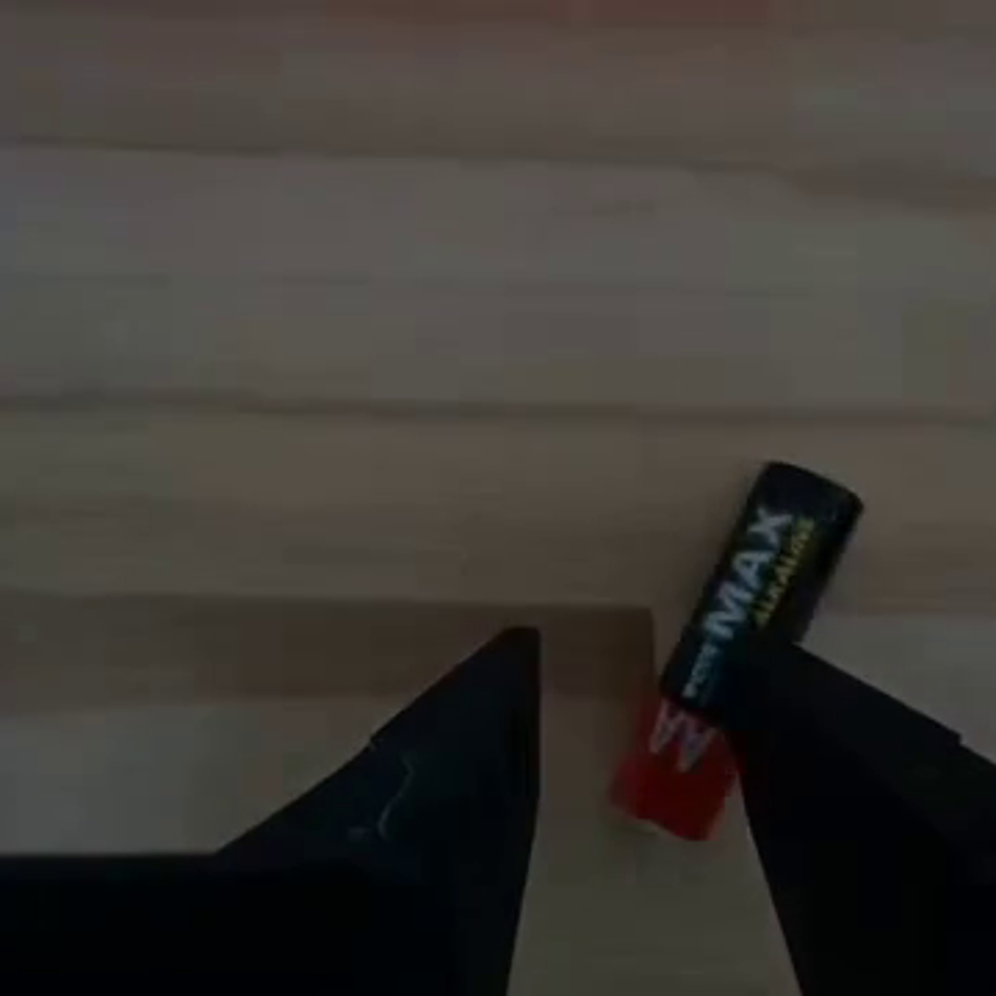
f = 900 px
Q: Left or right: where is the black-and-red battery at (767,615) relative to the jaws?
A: right
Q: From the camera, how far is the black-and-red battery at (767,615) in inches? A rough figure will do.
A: 4
